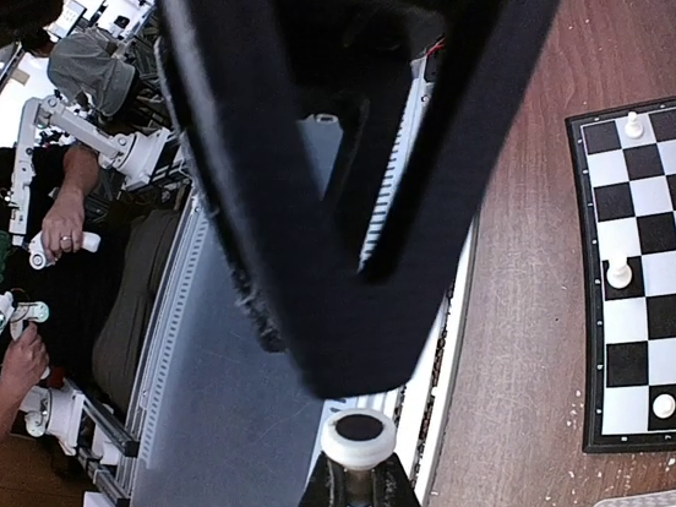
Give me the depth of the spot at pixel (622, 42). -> It's about 31.5cm away.
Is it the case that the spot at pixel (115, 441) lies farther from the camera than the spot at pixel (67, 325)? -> no
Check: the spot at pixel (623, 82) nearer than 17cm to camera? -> no
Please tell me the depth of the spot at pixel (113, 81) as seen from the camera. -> 221.9cm, roughly.
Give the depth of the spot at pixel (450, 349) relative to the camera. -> I'd say 33.9cm.
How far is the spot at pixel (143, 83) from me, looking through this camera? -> About 276.0cm from the camera.
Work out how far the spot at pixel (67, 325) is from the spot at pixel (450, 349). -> Close to 80.6cm.
